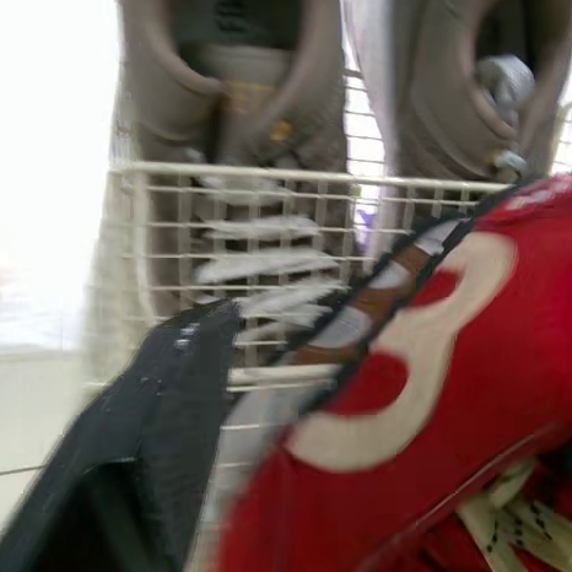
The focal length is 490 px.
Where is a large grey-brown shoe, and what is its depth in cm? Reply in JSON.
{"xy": [464, 61], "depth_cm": 19.2}
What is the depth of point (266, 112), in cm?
17.5
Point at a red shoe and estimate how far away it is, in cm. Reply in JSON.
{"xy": [475, 382], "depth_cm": 8.4}
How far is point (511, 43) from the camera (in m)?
0.20
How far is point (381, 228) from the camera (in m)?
0.21
